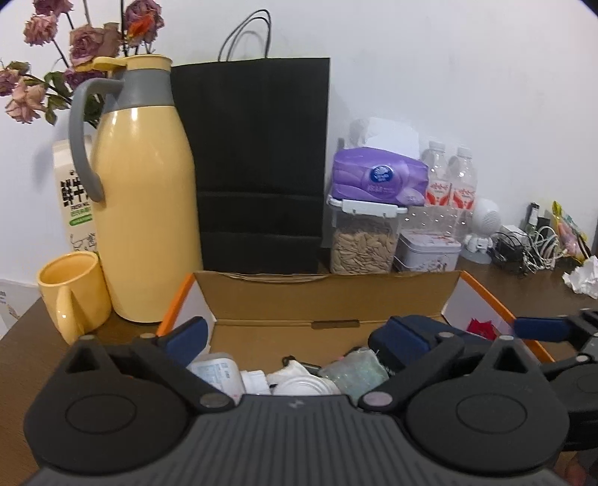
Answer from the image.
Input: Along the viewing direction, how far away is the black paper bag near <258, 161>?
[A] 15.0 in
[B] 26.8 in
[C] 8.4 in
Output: [A] 15.0 in
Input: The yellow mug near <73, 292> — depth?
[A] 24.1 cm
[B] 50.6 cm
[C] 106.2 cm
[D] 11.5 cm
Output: [A] 24.1 cm
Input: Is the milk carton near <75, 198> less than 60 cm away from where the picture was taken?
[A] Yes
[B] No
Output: [A] Yes
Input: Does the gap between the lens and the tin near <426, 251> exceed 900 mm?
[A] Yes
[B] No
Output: [B] No
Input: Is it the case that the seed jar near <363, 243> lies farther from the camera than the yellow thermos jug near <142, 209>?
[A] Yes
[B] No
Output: [A] Yes
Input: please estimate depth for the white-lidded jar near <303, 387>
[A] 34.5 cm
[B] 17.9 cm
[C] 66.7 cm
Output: [B] 17.9 cm
